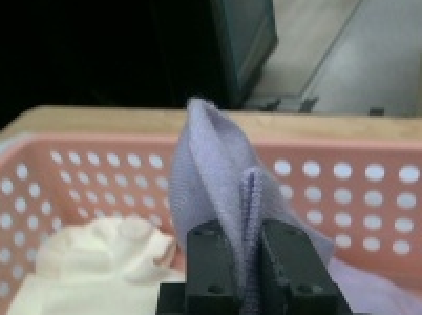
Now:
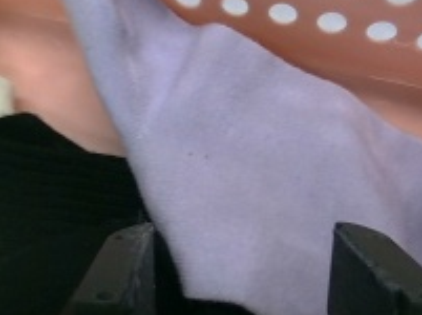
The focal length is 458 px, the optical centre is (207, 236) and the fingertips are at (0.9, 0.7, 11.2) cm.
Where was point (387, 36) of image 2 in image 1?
[405, 250]
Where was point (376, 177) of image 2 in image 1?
out of view
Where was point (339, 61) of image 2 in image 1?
[382, 267]
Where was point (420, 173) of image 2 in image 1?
out of view
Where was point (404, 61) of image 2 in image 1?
out of view
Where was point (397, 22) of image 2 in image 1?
[408, 241]
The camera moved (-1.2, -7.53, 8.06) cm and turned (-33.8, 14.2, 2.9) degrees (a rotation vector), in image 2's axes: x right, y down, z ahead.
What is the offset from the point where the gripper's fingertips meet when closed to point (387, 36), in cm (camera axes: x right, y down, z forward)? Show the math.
Match in image 1: (405, 250)
Lens distortion: small
With the camera's turn undone = (405, 250) rotated by (33.8, -14.2, -2.9) degrees = (294, -50)
Disparity in x = 294 − 387 = -93 px
Pixels from centre = 294 − 207 = 87 px
Depth = (focal length × move right − pixels from centre × move ahead) ÷ disparity = (458 × (-1.2) − 87 × 8.06) ÷ (-93) = (-549.6 − 701.22) ÷ (-93) = -1250.82 ÷ (-93) = 13.4 cm
Right of the camera = (x − centre x) × depth ÷ focal length = (387 − 207) × 13.4 ÷ 458 = 5.3 cm
Down from the camera = (y − centre y) × depth ÷ focal length = (36 − 236) × 13.4 ÷ 458 = -5.9 cm
From the fingertips = (right, down, depth) − fingertips = (5.3, -5.9, 13.4) − (0.9, 0.7, 11.2) = (4.4, -6.6, 2.2) cm
Between the fingers? no
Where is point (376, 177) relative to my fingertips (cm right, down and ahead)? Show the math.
Match in image 1: out of view, so can't triangulate
Estimated depth ≈ 13.1 cm
Right of the camera = (x − centre x) × depth ÷ focal length = (376 − 207) × 13.1 ÷ 458 = 4.8 cm
Down from the camera = (y − centre y) × depth ÷ focal length = (177 − 236) × 13.1 ÷ 458 = -1.7 cm
From the fingertips = (right, down, depth) − fingertips = (4.8, -1.7, 13.1) − (0.9, 0.7, 11.2) = (3.9, -2.4, 1.9) cm
Between the fingers? no
